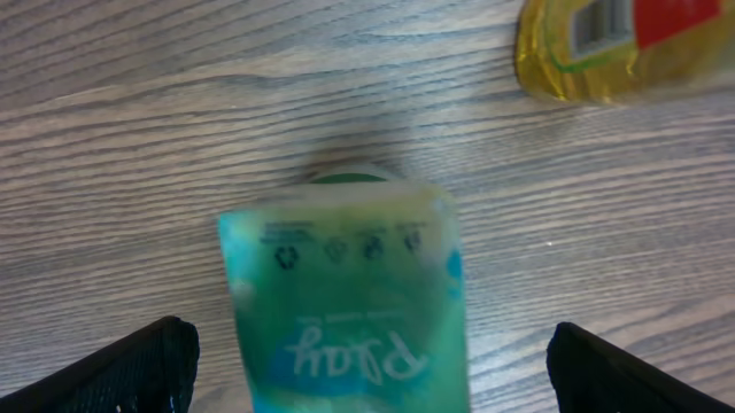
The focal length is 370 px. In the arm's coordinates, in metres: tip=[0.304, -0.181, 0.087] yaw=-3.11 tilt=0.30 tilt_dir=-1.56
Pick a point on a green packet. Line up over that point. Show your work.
Green packet: pixel (342, 256)
Where the gripper would land: (365, 244)
Error right in the image ≈ -0.006 m
Error up in the image ≈ 0.021 m (measured in the arm's xy plane; from this camera angle, the point appears below the landing spot)
Image right, in the arm's axes = (cos(yaw), sin(yaw)) = (cos(-3.11), sin(-3.11)) = (-1.000, -0.032)
Image up, in the arm's axes = (-sin(yaw), cos(yaw)) = (0.032, -1.000)
Move = error right × image right + error up × image up = -0.006 × (-1.000, -0.032) + 0.021 × (0.032, -1.000) = (0.007, -0.021) m
Target = tip + move = (0.304, -0.181) + (0.007, -0.021) = (0.311, -0.202) m
Distance to move = √(0.007² + (-0.021)²) = 0.022 m
Already lined up (within 0.02 m)? 0.022 ≥ 0.02, so no
